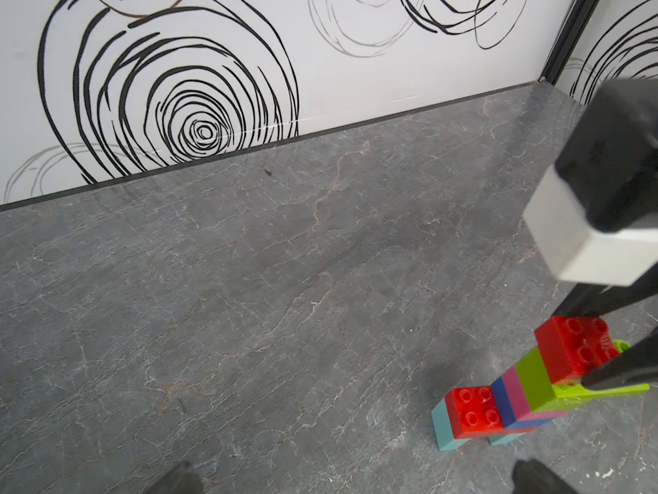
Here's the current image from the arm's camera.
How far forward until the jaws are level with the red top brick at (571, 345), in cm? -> 8.7 cm
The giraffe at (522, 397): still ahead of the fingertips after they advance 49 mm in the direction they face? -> Yes
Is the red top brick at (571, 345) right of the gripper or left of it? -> Right
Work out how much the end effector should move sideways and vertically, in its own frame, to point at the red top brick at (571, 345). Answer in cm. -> Right: 11.8 cm; down: 2.3 cm
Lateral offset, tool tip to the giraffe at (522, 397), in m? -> Right: 0.112 m
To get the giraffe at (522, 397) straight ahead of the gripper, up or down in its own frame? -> Down
